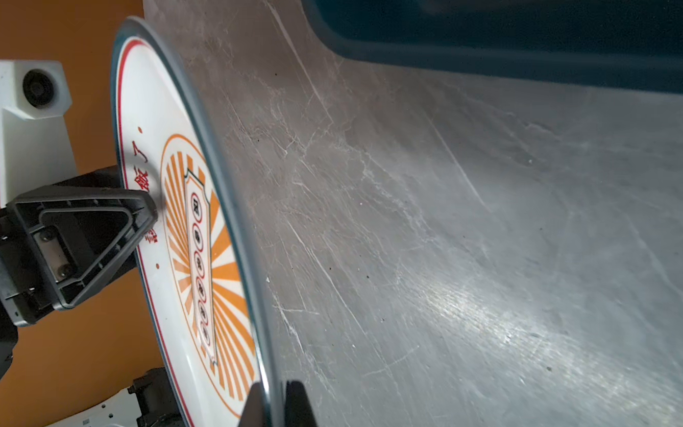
**What's the distance from my viewpoint to the spot at pixel column 609, row 166? No need to be exact. Use a full sentence.**
The scene depth at the spot at pixel column 609, row 166 is 171mm.

**What's the distance from my viewpoint to the spot at pixel column 398, row 154? No need to be exact. Use a full sentence.**
The scene depth at the spot at pixel column 398, row 154 is 241mm.

**What's the distance from my viewpoint to the spot at pixel column 37, row 390? No need to be exact. Use a full sentence.**
The scene depth at the spot at pixel column 37, row 390 is 630mm.

**What's the distance from my viewpoint to the spot at pixel column 645, row 345? No need to be exact. Use a full sentence.**
The scene depth at the spot at pixel column 645, row 345 is 177mm.

